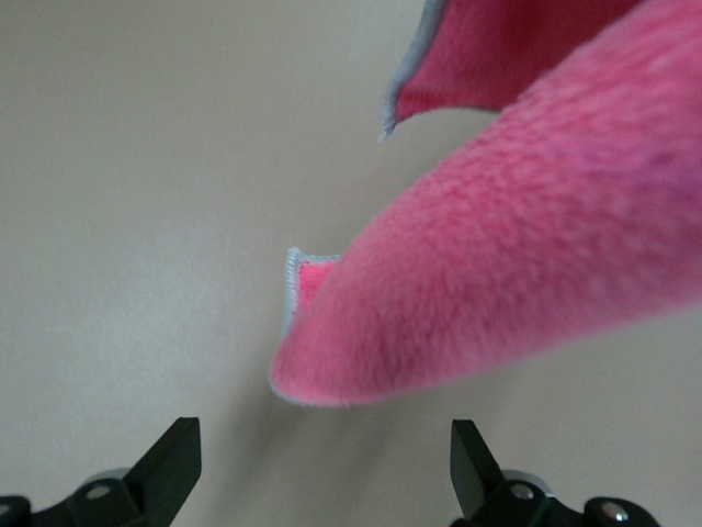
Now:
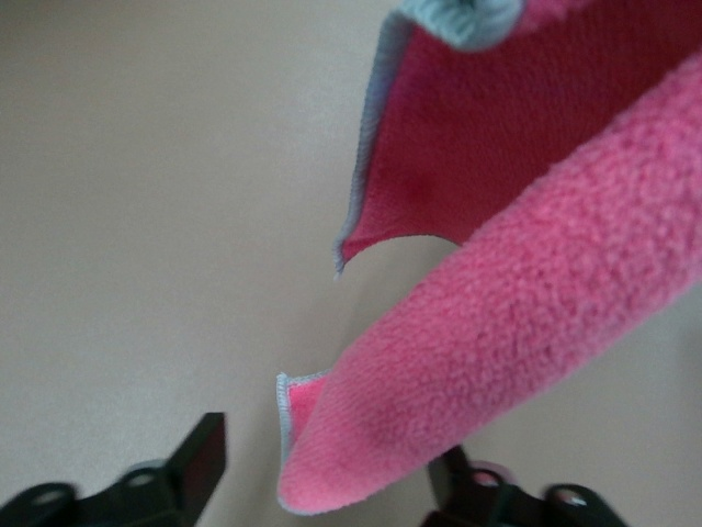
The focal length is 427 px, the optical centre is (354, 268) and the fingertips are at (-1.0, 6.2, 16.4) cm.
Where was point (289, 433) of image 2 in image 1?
[293, 312]
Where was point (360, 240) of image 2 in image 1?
[422, 93]
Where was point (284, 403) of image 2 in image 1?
[292, 280]
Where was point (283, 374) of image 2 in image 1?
[296, 249]
